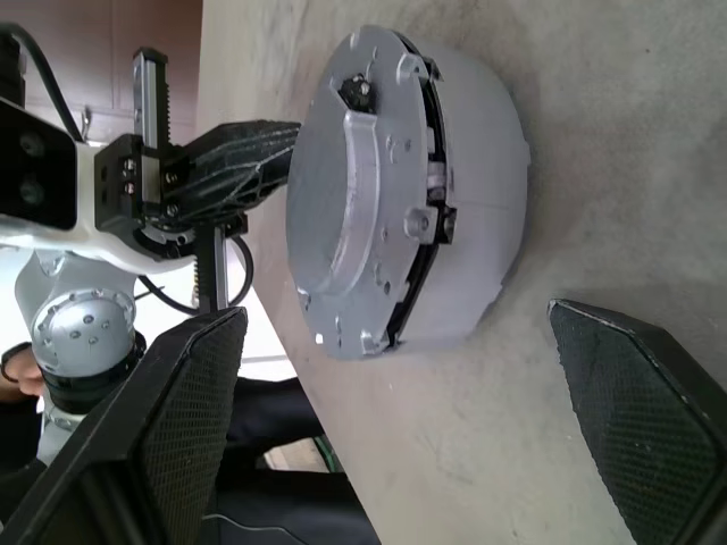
Q: Check whether pixel [283, 127] lies at a greater depth than the flat silver lid at pixel [354, 192].
A: Yes
Q: How far away from the viewer does pixel [173, 169] sit? Reply in plain English.
A: Maybe 170 mm.
Q: Pixel [170, 249] — depth? Reply in plain English.
A: 202 mm, roughly.
Q: Less than 38 mm between the lens and pixel [663, 342]?
A: No
Q: depth of pixel [117, 161]
Reply in plain English.
A: Looks like 171 mm.
Q: At what distance from the camera does pixel [471, 453] appear? Reply in plain English.
A: About 137 mm.
Q: Range to pixel [643, 506]? Reply in plain English.
A: Estimated at 68 mm.
